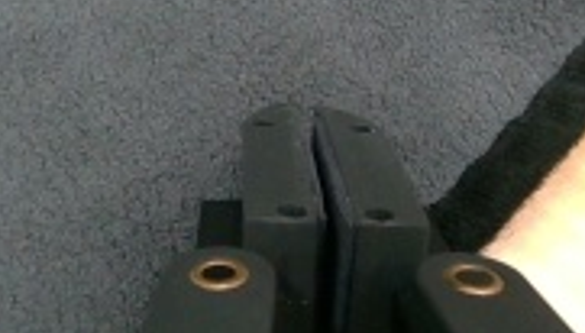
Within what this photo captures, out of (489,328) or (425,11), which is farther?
(425,11)

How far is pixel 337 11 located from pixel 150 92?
0.03 meters

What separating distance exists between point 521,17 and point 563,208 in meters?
0.03

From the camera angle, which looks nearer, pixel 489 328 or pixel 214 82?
pixel 489 328

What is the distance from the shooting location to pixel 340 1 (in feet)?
0.38

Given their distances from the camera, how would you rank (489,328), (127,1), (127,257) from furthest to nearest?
(127,1)
(127,257)
(489,328)

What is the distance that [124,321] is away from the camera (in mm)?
88

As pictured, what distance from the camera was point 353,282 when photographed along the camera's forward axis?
75 mm

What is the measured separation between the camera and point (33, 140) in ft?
0.32

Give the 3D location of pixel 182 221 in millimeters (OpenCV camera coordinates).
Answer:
(-15, 7, 95)

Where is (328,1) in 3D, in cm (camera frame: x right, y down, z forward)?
(0.6, -2.7, 11.6)

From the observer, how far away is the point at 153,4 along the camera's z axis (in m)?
0.11

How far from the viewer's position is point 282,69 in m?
0.11

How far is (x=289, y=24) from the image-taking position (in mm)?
112

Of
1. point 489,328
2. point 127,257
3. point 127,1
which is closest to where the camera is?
point 489,328

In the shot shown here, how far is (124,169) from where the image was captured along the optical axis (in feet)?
0.32

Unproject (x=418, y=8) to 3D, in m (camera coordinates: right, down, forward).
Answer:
(0.021, -0.026, 0.116)

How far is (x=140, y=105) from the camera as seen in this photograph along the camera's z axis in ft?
0.33

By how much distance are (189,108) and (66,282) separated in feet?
0.10

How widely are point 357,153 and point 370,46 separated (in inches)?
1.17

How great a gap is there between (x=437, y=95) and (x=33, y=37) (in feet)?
0.21

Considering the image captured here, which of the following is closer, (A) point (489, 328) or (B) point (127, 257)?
(A) point (489, 328)

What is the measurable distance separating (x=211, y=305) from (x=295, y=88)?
47 millimetres
